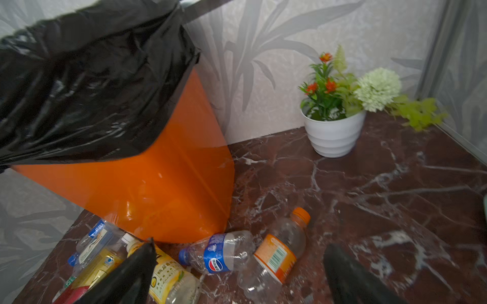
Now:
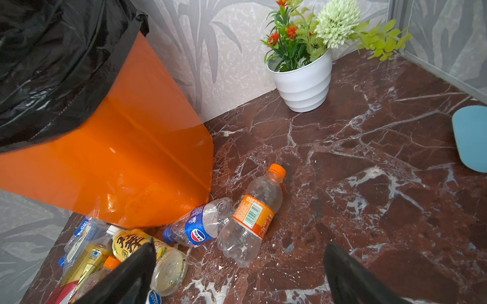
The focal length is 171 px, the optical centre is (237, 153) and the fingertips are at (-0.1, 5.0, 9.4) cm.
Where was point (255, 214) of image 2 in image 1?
[279, 257]
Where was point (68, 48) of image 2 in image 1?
[146, 86]
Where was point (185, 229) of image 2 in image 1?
[203, 255]
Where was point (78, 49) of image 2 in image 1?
[153, 87]
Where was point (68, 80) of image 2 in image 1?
[143, 114]
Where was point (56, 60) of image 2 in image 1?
[137, 96]
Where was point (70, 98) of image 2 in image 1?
[140, 129]
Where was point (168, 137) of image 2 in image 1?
[199, 159]
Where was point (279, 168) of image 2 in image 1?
[304, 212]
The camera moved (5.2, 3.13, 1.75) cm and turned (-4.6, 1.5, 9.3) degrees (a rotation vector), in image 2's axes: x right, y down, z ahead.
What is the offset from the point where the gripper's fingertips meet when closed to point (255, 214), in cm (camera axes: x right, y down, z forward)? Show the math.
Same point in image 1: (279, 257)
Lens distortion: small
Corrected for the turn = (279, 257) rotated by (4.6, -1.5, -9.3) degrees = (287, 231)
Shift in x = 287 - 255 = 32 px
Pixels from centre = 287 - 237 = 50 px
Depth = (focal length * move right - pixels from centre * move ahead) / shift = (171 * 5.2 - 50 * 1.75) / 32 = (889.2 - 87.5) / 32 = 801.7 / 32 = 25.1 cm
Right of the camera ~ 2.6 cm
Down from the camera ~ 8.4 cm
Offset = (right, down, depth) - fingertips = (2.6, 8.4, 25.1) - (-0.1, 5.0, 9.4) = (2.7, 3.4, 15.7) cm
Would the fingertips close on that exact spot? no
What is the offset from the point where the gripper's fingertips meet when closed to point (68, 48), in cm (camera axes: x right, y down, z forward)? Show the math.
Same point in image 1: (146, 86)
Lens distortion: small
Corrected for the turn = (146, 86) rotated by (4.6, -1.5, -9.3) degrees = (126, 85)
Shift in x = 126 - 68 = 58 px
Pixels from centre = 126 - 237 = -111 px
Depth = (focal length * move right - pixels from centre * move ahead) / shift = (171 * 5.2 - (-111) * 1.75) / 58 = (889.2 - (-194.25)) / 58 = 1083.45 / 58 = 18.7 cm
Right of the camera ~ -18.5 cm
Down from the camera ~ -10.8 cm
Offset = (right, down, depth) - fingertips = (-18.5, -10.8, 18.7) - (-0.1, 5.0, 9.4) = (-18.4, -15.8, 9.3) cm
Would the fingertips close on that exact spot? no
